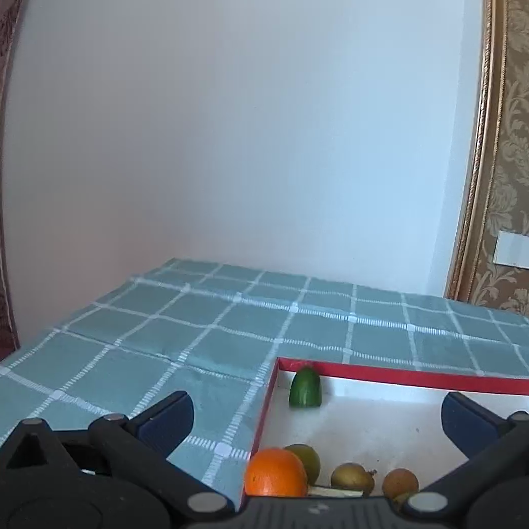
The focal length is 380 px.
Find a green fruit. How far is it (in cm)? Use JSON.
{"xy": [304, 394], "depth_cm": 33.8}
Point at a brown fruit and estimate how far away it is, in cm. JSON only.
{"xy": [399, 483], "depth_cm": 23.9}
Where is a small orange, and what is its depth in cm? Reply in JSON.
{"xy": [276, 472], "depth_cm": 19.7}
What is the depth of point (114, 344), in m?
0.398
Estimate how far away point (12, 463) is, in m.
0.062
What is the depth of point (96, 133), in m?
0.730
